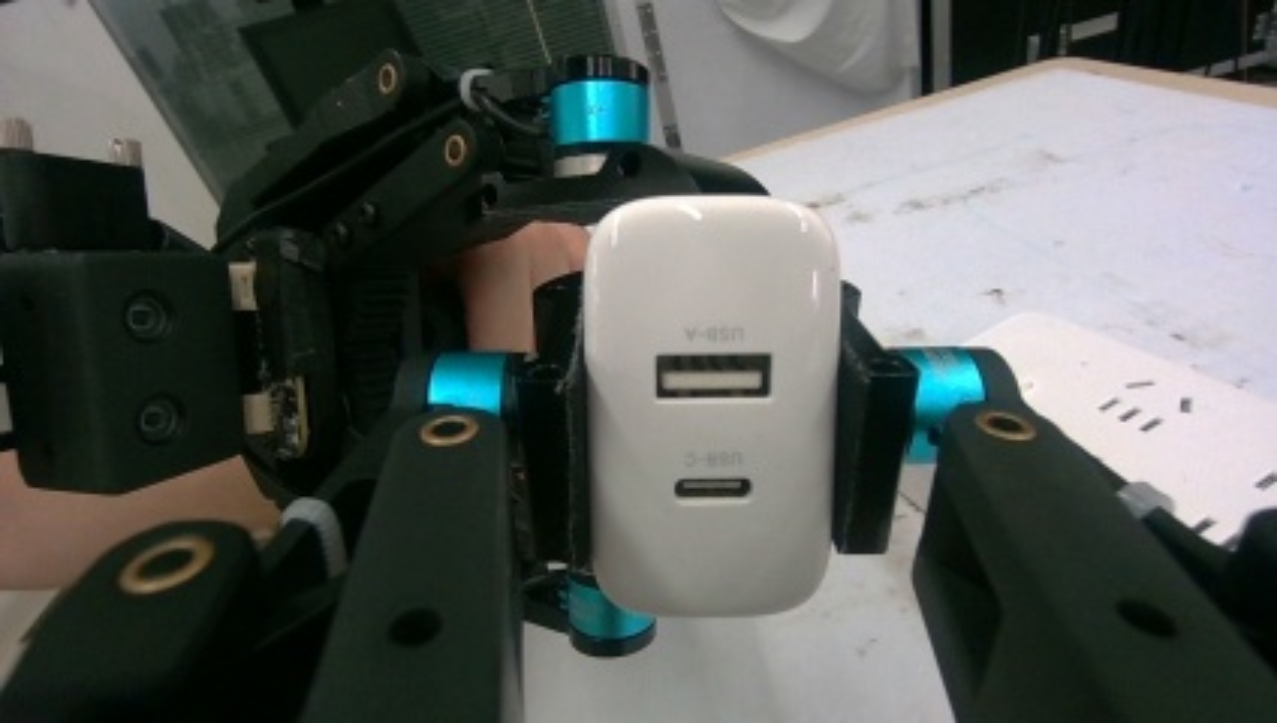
Operator: Grasp planning: width of the white charger seen at (712, 408) in mm?
Robot: ~33 millimetres
Operator: How much does the white charger seen at (712, 408) measure along its longest side in mm?
Robot: ~57 millimetres
Operator: What's the distance to the white charger seen at (712, 408) from the camera position in mm?
Robot: ~85 millimetres
